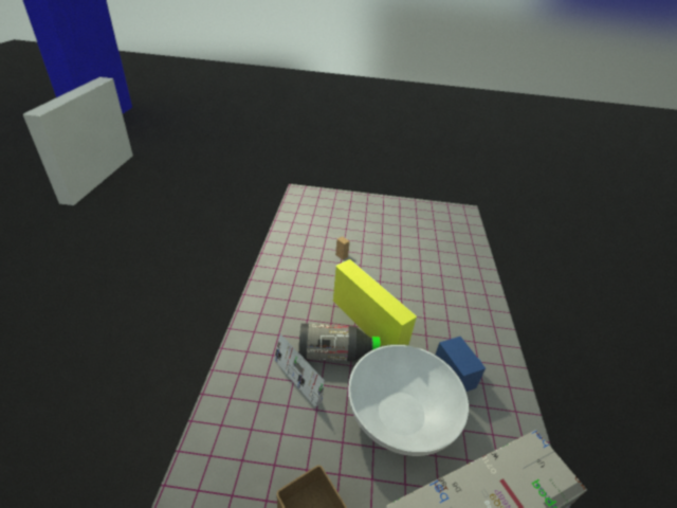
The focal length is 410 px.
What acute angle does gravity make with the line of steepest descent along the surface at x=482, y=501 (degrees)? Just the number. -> 90
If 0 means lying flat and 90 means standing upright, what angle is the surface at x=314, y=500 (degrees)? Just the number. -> 0
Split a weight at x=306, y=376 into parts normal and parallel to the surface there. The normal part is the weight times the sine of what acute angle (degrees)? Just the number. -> 13
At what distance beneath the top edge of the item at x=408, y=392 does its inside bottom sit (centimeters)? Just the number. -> 6
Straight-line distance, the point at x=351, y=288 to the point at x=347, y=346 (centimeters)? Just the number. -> 13
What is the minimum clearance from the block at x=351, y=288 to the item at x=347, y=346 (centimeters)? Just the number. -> 1
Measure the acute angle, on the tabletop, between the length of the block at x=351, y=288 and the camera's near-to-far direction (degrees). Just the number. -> 41
